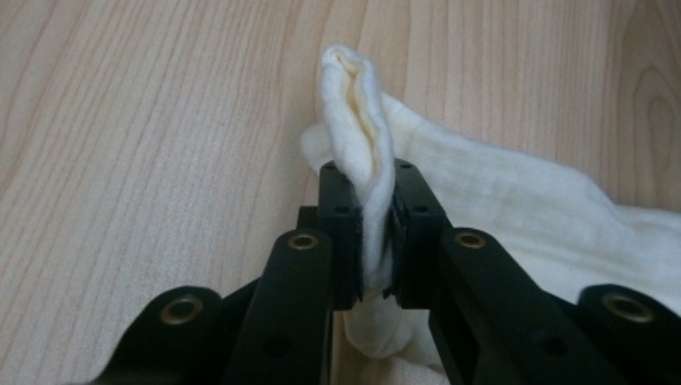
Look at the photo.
Could you estimate how far the spot at (384,90) is from the camera? (in meters) Return JSON. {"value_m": 0.118}
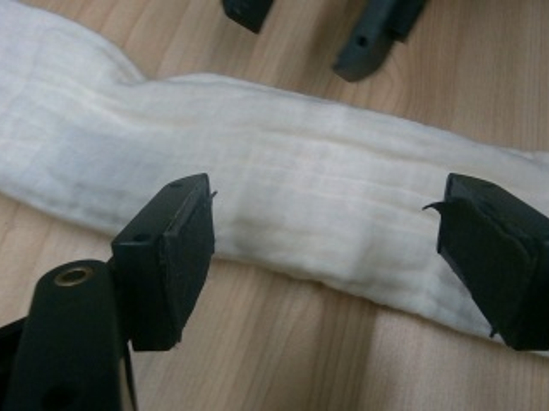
Could you estimate how far the spot at (143,26) is from the camera? (in meters) Return JSON. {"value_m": 0.177}
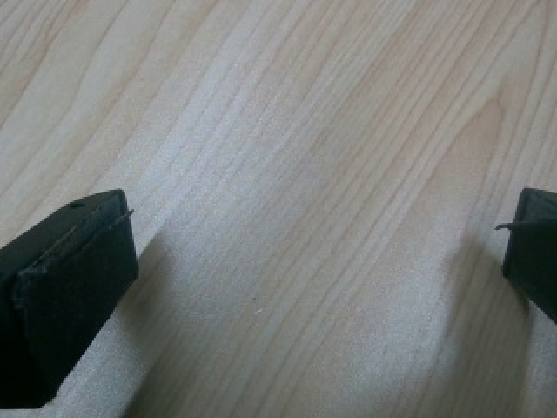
Could you estimate how far the spot at (300,91) is from the camera? (in meters) Return JSON. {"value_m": 0.116}
